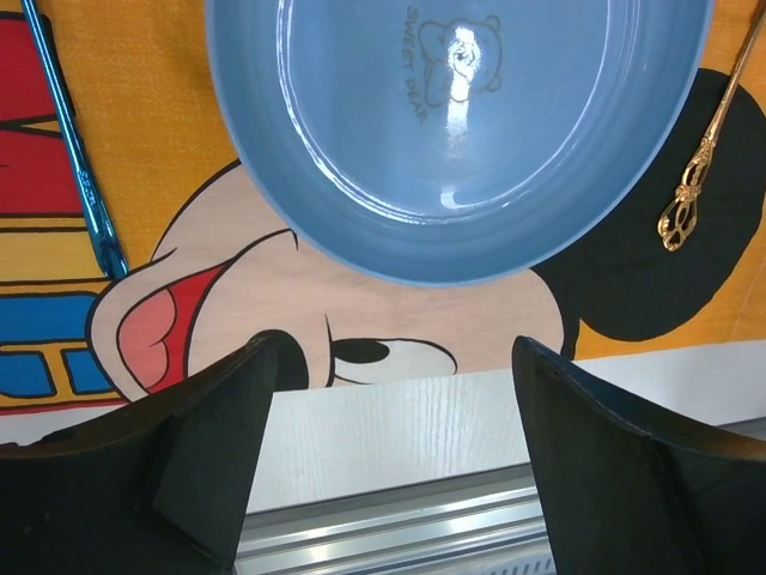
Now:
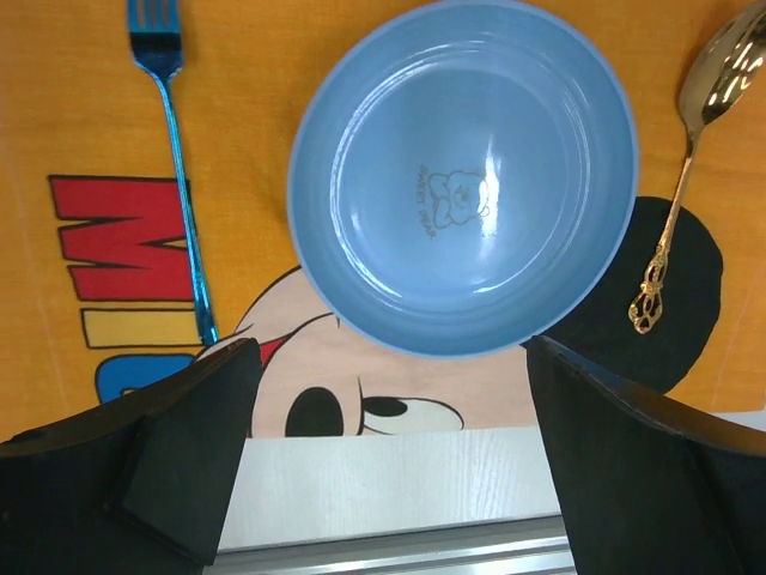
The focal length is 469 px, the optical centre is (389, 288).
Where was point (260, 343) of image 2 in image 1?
[190, 273]
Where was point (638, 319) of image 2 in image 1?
[668, 233]
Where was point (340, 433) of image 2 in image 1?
[305, 385]
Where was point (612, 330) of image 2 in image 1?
[637, 247]
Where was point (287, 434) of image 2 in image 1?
hidden
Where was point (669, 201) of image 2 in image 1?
[726, 76]
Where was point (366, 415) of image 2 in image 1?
[337, 362]
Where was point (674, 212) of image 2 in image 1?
[730, 92]
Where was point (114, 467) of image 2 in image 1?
on the gripper
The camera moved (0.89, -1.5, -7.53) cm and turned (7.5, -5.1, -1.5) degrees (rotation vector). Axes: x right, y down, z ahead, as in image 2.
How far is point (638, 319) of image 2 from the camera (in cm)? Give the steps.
Match in image 1: (668, 233)
Lens distortion: small
Without the rotation = (668, 233) rotated by (-7.5, 5.1, 1.5) degrees = (727, 302)
Parallax in x = 727 - 638 = 89 px
Pixels from centre = 727 - 389 = 338 px
Depth = (focal length * move right - pixels from centre * move ahead) / parallax = (469 * 0.89 - 338 * (-7.53)) / 89 = (417.41 - (-2545.14)) / 89 = 2962.55 / 89 = 33.3 cm
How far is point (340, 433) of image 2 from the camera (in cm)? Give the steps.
Match in image 1: (305, 385)
Lens distortion: small
Without the rotation = (305, 385) rotated by (-7.5, 5.1, 1.5) degrees = (342, 448)
Parallax in y = 448 - 433 = 15 px
Pixels from centre = 448 - 288 = 160 px
Depth = (focal length * move down - pixels from centre * move ahead) / parallax = (469 * (-1.5) - 160 * (-7.53)) / 15 = (-703.5 - (-1204.8)) / 15 = 501.3 / 15 = 33.4 cm
